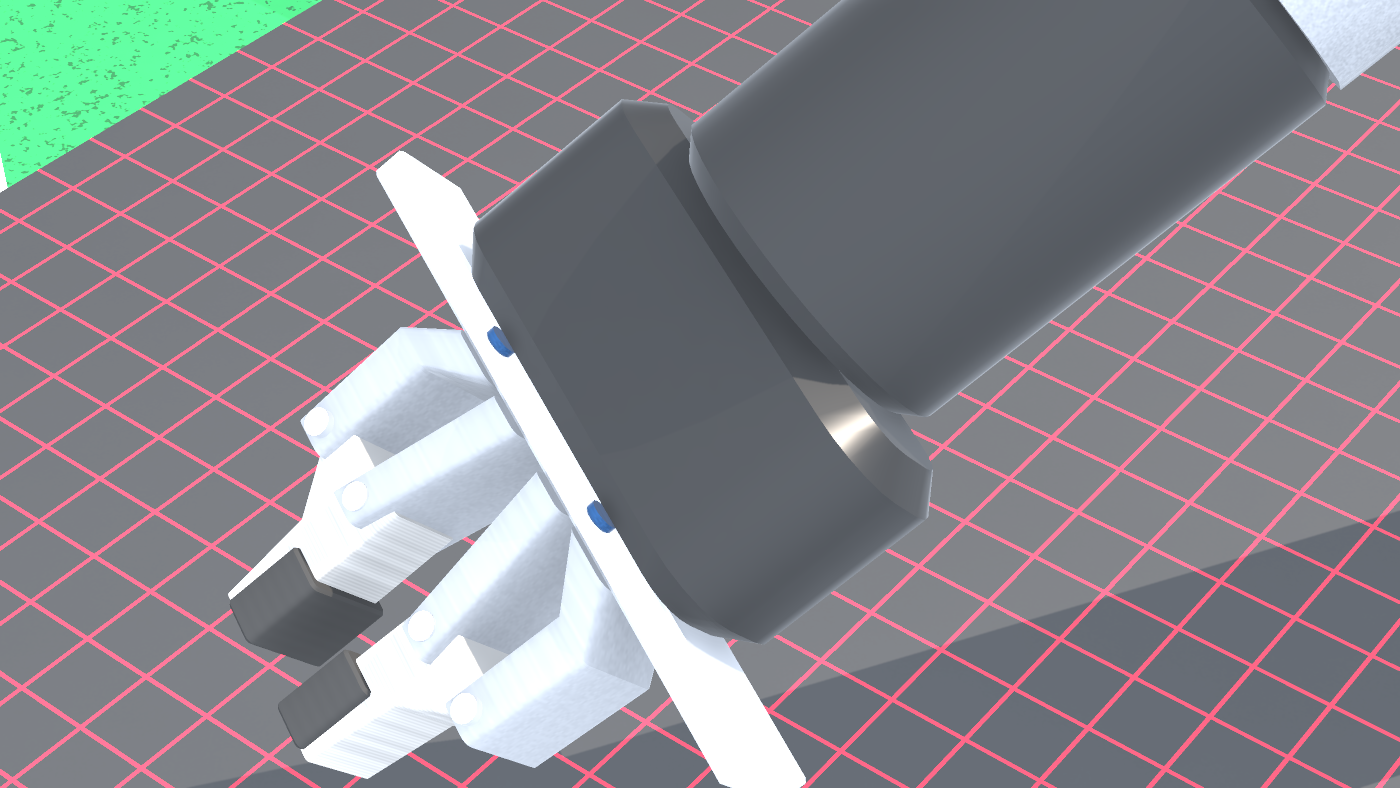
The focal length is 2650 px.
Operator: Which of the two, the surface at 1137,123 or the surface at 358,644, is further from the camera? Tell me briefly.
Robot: I think the surface at 358,644.
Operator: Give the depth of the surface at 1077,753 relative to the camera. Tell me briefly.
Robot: It's about 52.5cm away.
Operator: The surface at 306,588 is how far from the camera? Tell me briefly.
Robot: Maybe 39.6cm.
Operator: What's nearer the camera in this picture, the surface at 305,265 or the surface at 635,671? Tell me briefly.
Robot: Closer: the surface at 635,671
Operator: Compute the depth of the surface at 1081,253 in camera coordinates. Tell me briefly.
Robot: About 35.9cm from the camera.
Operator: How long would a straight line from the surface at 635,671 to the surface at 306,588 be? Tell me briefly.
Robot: roughly 5.3cm
